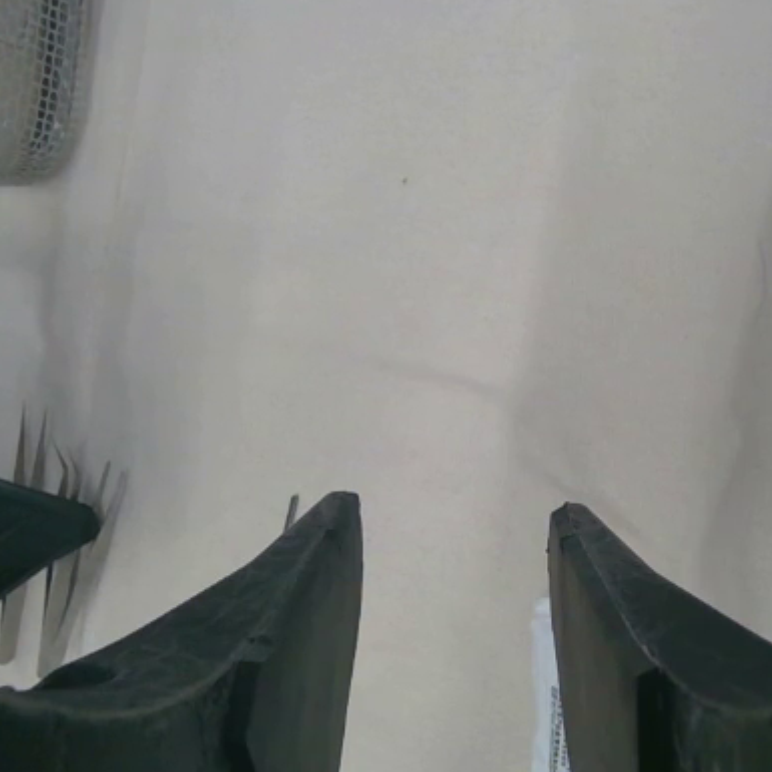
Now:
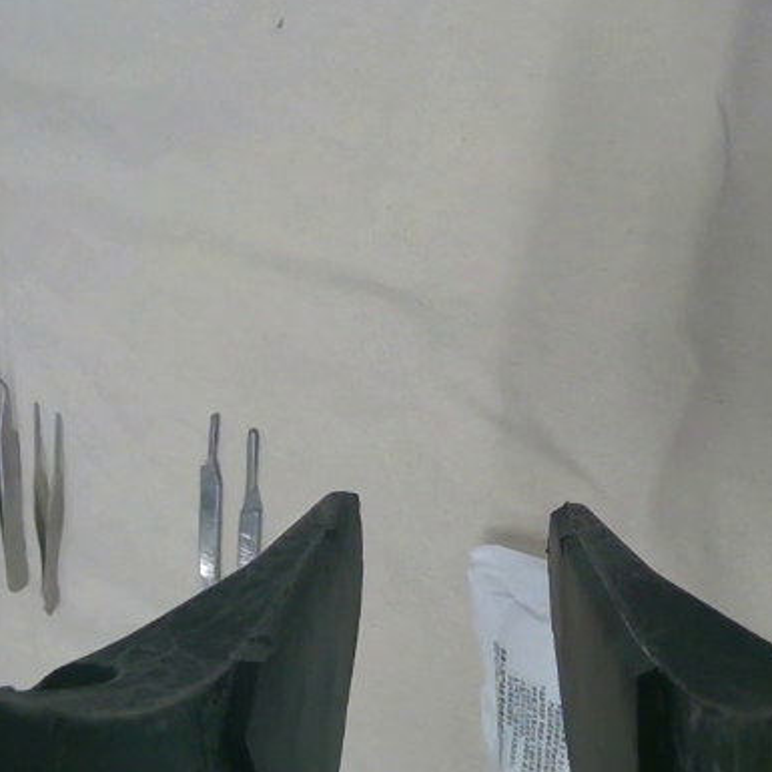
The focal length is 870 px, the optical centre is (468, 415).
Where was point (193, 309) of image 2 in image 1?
[290, 402]
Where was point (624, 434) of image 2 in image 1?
[676, 496]
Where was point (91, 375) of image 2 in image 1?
[173, 463]
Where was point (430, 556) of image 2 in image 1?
[493, 614]
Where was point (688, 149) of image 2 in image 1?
[733, 278]
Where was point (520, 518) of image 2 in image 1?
hidden
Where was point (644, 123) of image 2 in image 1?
[699, 259]
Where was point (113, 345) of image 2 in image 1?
[202, 435]
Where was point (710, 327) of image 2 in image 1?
[749, 409]
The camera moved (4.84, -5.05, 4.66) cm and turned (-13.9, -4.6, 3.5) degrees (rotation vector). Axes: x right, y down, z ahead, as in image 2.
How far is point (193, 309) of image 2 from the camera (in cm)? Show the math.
Same point in image 1: (290, 402)
Lens distortion: small
Corrected for the turn = (290, 402) rotated by (13.9, 4.6, -3.5) degrees = (350, 197)
Disparity in x = 350 − 193 = 157 px
Pixels from centre = 350 − 468 = -118 px
Depth = (focal length × move right − pixels from centre × move ahead) ÷ disparity = (870 × 4.84 − (-118) × 4.66) ÷ 157 = (4210.8 − (-549.88)) ÷ 157 = 4760.68 ÷ 157 = 30.3 cm
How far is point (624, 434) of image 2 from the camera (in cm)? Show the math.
Same point in image 1: (676, 496)
Lens distortion: small
Corrected for the turn = (676, 496) rotated by (13.9, 4.6, -3.5) degrees = (752, 268)
Disparity in y = 268 − 434 = -166 px
Pixels from centre = 268 − 415 = -147 px
Depth = (focal length × move down − pixels from centre × move ahead) ÷ disparity = (870 × (-5.05) − (-147) × 4.66) ÷ (-166) = (-4393.5 − (-685.02)) ÷ (-166) = -3708.48 ÷ (-166) = 22.3 cm
